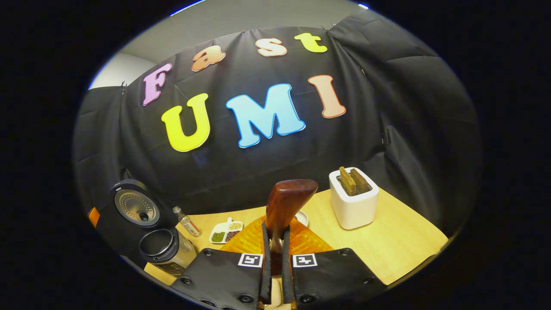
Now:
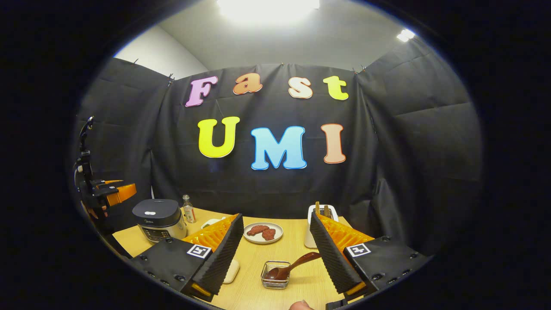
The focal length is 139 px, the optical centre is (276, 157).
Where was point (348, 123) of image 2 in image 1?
[336, 74]
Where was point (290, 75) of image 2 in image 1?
[256, 39]
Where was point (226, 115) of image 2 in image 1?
[190, 96]
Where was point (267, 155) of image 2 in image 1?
[253, 125]
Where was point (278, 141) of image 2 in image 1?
[262, 106]
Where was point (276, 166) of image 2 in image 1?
[269, 136]
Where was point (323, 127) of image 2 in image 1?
[310, 80]
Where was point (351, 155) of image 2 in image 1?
[350, 106]
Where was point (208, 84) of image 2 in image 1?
[162, 73]
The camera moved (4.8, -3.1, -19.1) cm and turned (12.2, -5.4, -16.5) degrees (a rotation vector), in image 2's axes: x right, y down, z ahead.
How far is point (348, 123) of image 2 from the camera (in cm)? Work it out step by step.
Same point in image 1: (336, 74)
Lens distortion: too large to triangulate
Depth by eye: about 96.8 cm
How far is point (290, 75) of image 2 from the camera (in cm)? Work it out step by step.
Same point in image 1: (256, 39)
Lens distortion: too large to triangulate
Depth by eye: about 100.8 cm
